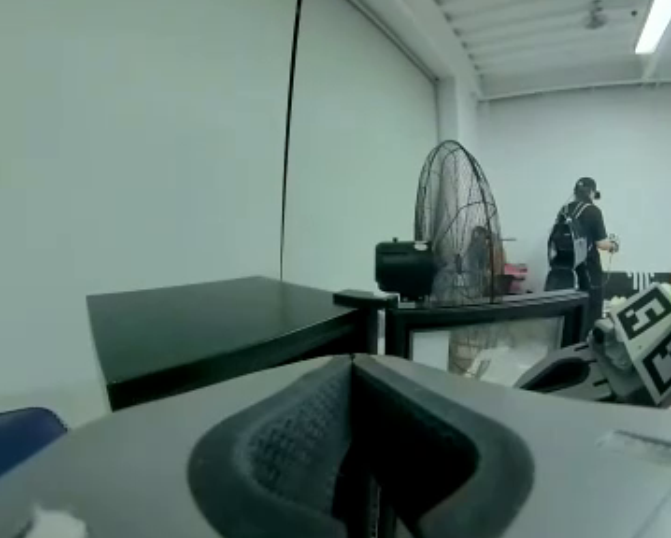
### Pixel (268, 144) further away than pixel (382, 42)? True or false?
False.

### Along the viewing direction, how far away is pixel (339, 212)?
Approx. 1.41 meters.

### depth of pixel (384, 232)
Approx. 1.75 meters.

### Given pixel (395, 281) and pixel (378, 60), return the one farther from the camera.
Pixel (378, 60).

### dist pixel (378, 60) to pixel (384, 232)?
Approx. 1.15 meters.

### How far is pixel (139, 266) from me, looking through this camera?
Approx. 0.77 meters.

